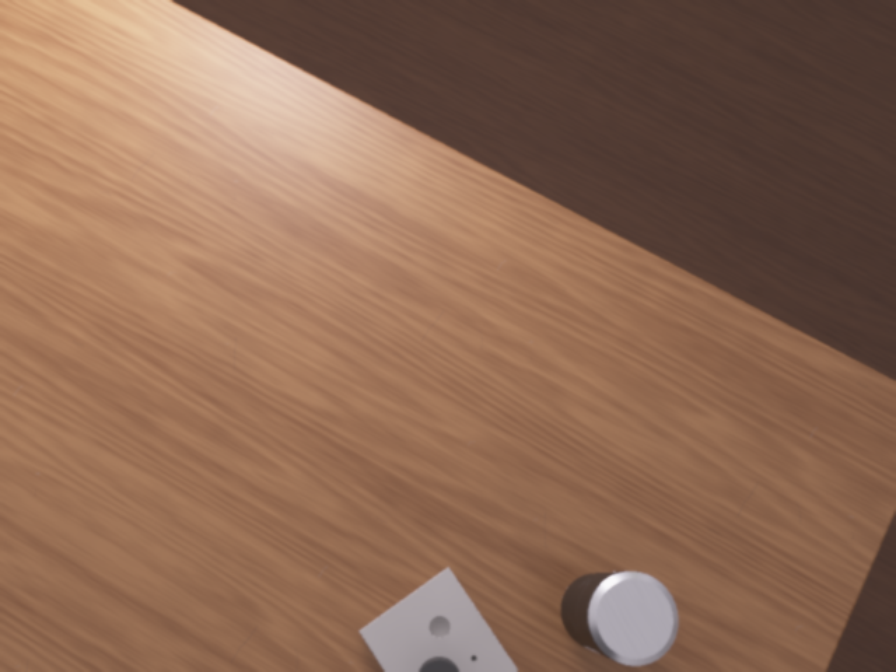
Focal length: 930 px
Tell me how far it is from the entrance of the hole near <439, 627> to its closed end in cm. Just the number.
0.5
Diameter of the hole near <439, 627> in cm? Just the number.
1.5
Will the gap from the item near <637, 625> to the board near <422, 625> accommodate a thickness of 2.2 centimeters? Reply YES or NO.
YES.
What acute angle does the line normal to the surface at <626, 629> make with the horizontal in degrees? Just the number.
90
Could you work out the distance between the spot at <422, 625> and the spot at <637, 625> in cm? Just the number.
17.4
